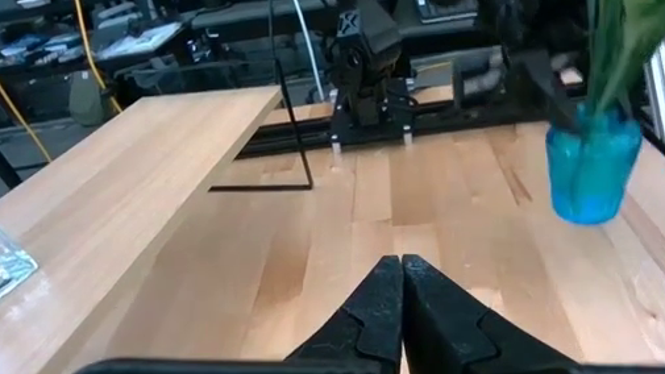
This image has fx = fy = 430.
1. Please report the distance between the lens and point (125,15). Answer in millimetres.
That's 2855 millimetres.
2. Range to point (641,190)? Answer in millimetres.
About 452 millimetres.
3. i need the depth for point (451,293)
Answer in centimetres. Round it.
I'd say 8 centimetres.
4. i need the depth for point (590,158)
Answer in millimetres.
About 339 millimetres from the camera.
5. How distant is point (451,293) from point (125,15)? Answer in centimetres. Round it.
About 330 centimetres, straight-line.
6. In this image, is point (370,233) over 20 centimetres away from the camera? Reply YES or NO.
YES.
